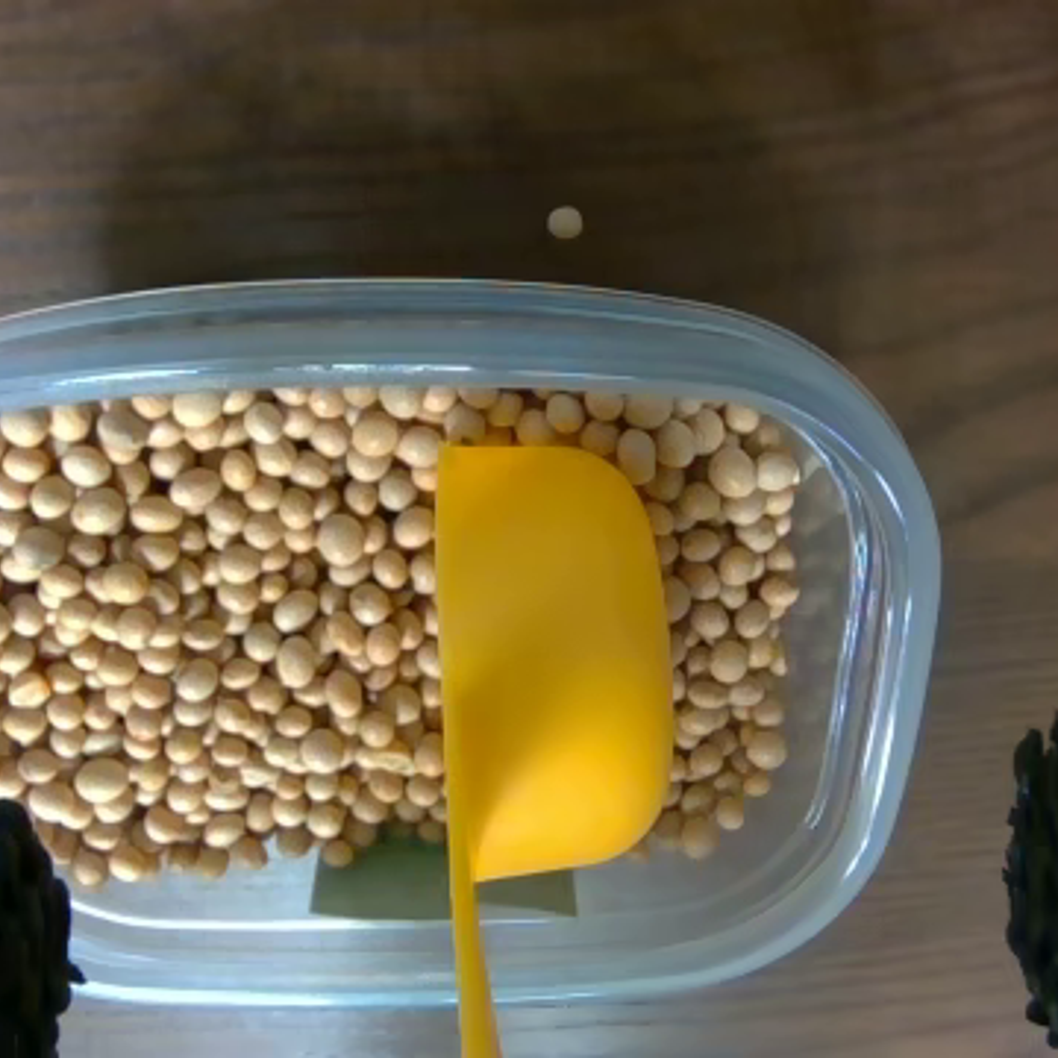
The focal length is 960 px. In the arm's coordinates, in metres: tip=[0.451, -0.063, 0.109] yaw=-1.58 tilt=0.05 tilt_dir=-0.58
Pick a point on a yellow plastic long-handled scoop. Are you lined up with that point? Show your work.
Yellow plastic long-handled scoop: pixel (551, 598)
Where the gripper would land: (492, 674)
Gap right in the picture ≈ 0.008 m
Gap up in the picture ≈ 0.009 m
Picture right, in the arm's axes = (cos(yaw), sin(yaw)) = (cos(-1.58), sin(-1.58)) = (-0.009, -1.000)
Picture up, in the arm's axes = (-sin(yaw), cos(yaw)) = (1.000, -0.009)
Move = gap right × picture right + gap up × picture up = 0.008 × (-0.009, -1.000) + 0.009 × (1.000, -0.009) = (0.009, -0.008) m
New position = tip + move = (0.451, -0.063) + (0.009, -0.008) = (0.460, -0.071) m
Distance to move = √(0.009² + (-0.008)²) = 0.012 m
Lined up (within 0.02 m)? 0.012 < 0.02, so yes
